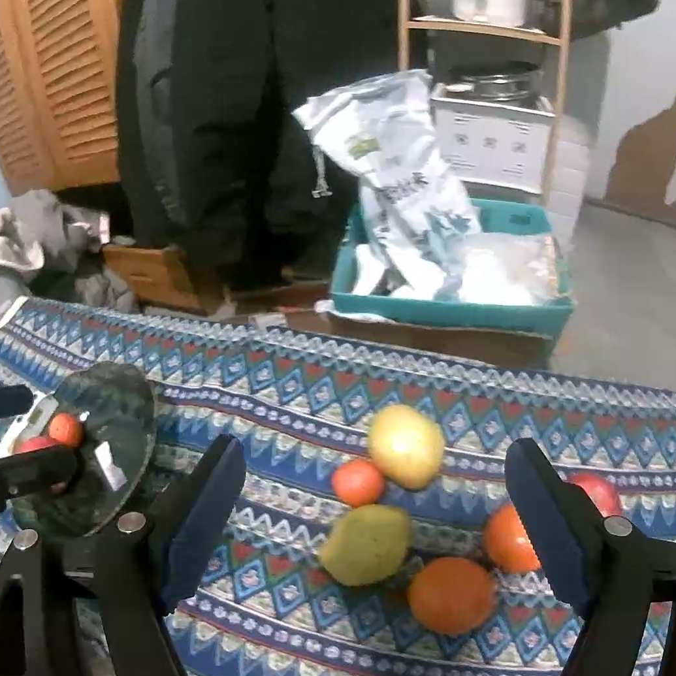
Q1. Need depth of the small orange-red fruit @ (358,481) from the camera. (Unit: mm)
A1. 327

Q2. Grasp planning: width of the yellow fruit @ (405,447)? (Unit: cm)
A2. 7.3

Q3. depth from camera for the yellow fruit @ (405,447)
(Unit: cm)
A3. 32.6

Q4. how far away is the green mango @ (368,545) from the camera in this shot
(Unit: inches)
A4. 10.7

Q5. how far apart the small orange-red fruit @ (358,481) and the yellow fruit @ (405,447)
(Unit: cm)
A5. 5.0

